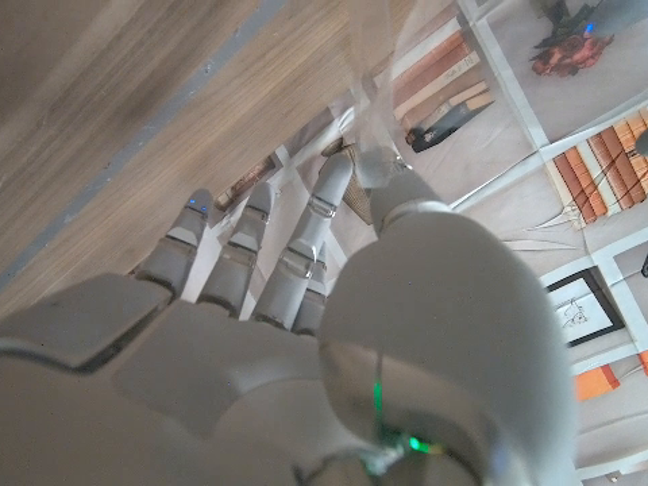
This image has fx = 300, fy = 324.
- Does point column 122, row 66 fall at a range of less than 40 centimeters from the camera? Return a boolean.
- True
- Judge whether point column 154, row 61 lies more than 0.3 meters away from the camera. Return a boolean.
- False
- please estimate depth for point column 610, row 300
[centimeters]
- The camera is 46.8 centimeters from point column 610, row 300.
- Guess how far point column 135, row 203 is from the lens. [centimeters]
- Around 32.0 centimeters.
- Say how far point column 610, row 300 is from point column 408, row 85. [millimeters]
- 413 millimeters or so.
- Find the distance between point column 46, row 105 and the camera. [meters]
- Somewhere near 0.155 meters.
